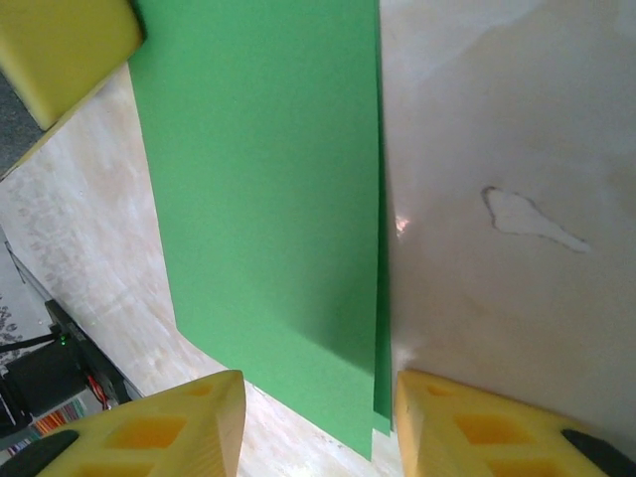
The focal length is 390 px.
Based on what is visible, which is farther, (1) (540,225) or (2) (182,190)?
(2) (182,190)

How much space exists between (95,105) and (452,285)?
6.24 inches

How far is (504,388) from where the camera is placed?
75 mm

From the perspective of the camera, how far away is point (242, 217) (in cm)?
11.4

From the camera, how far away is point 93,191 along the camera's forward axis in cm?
20.2

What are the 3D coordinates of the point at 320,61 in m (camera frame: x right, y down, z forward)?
(0.000, -0.035, 0.075)

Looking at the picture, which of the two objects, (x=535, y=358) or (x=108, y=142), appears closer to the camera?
(x=535, y=358)

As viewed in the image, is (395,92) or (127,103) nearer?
(395,92)

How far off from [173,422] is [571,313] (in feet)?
0.232

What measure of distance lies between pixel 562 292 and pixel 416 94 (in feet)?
0.129

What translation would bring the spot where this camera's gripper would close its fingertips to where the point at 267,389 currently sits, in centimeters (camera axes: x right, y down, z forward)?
(-1.9, 1.9, 5.2)

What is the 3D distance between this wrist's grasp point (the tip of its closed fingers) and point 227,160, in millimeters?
66

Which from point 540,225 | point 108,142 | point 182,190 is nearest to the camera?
point 540,225

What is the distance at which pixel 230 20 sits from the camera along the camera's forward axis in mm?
88

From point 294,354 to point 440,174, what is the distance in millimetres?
78

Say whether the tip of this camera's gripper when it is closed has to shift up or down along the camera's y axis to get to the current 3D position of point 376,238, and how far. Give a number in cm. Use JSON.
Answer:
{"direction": "up", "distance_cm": 3.6}

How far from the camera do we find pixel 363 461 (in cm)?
12.1

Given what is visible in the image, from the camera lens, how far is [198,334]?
174 millimetres

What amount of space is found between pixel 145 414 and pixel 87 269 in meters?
0.254

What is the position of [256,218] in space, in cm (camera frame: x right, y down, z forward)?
(-1.7, -0.7, 11.0)

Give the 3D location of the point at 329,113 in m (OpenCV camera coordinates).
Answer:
(0.002, -0.026, 0.079)

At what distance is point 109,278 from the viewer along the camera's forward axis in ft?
0.815

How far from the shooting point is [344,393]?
0.112 metres

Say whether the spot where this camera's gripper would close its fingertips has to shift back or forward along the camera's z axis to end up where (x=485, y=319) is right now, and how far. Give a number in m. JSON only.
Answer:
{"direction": "back", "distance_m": 0.021}

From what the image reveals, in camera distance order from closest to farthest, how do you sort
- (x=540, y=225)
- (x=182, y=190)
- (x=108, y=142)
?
1. (x=540, y=225)
2. (x=182, y=190)
3. (x=108, y=142)

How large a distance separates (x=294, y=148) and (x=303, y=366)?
6.8 cm

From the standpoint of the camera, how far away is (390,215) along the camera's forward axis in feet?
0.256
